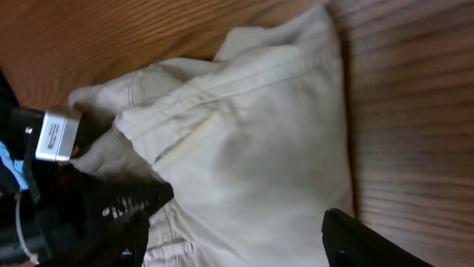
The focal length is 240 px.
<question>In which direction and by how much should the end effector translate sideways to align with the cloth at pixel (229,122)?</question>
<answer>4 mm to the left</answer>
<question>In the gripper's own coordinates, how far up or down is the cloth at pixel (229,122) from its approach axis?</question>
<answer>3 mm up</answer>
